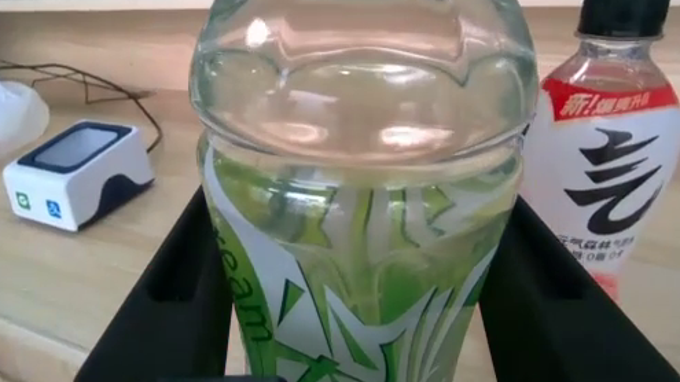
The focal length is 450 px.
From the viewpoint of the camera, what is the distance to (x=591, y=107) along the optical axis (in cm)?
16.8

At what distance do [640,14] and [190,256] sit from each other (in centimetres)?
17.7

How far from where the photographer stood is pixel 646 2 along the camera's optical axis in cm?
16.4

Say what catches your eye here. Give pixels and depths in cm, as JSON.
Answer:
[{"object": "black-capped bottle", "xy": [602, 128], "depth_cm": 16.6}]

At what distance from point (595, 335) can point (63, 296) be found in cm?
40.0

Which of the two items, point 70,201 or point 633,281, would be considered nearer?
point 633,281

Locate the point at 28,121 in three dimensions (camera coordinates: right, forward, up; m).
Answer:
(-0.437, 0.598, 0.097)

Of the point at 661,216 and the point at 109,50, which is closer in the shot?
the point at 661,216

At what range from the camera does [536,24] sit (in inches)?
20.89

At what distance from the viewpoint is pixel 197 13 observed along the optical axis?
0.70m

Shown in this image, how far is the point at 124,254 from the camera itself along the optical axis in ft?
1.31

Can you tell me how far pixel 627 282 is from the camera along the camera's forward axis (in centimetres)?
34.3

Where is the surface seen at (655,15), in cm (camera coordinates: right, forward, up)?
(11.5, 16.7, 6.4)

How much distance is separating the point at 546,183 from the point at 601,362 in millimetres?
127

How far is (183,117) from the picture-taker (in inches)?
26.76

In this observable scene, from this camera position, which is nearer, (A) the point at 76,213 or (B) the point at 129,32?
(A) the point at 76,213

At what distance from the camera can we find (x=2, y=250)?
414mm

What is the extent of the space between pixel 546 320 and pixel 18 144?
70.5 cm
